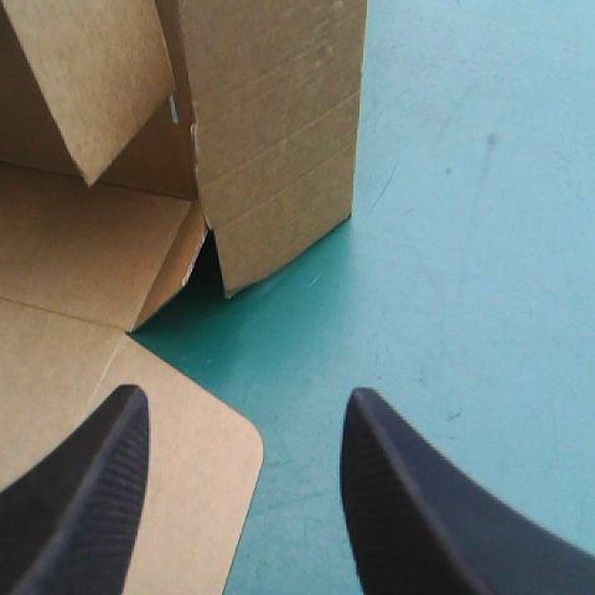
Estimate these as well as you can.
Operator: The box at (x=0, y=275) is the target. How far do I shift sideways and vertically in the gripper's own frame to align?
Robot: 14.8 cm left, then 6.5 cm down.
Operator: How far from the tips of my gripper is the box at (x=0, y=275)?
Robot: About 29.7 cm.
